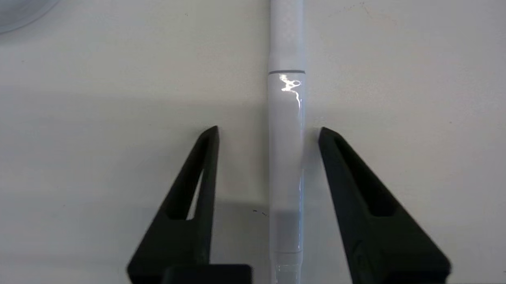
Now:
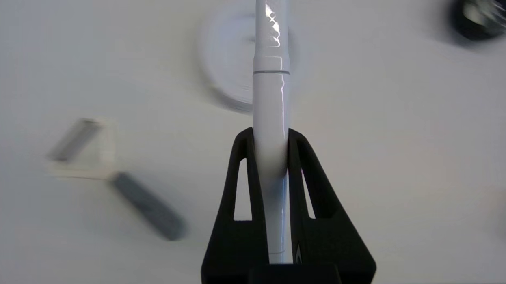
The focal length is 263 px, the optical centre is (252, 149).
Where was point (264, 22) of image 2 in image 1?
moved
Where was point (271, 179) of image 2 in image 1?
moved
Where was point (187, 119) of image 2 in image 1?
out of view
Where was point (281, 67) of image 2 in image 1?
moved
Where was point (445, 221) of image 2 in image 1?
[486, 191]
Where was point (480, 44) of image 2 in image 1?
out of view
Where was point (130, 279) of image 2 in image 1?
out of view
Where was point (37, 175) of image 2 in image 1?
out of view
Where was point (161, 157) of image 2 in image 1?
out of view
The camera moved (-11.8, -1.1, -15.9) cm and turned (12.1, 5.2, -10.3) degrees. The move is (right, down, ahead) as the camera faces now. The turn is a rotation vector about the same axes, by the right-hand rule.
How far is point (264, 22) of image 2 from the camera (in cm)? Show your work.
Match in image 1: it moved, so can't triangulate
Depth by eye ≈ 11.2 cm
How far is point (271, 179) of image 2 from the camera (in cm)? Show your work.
Match in image 1: it moved, so can't triangulate
Depth by eye ≈ 11.4 cm
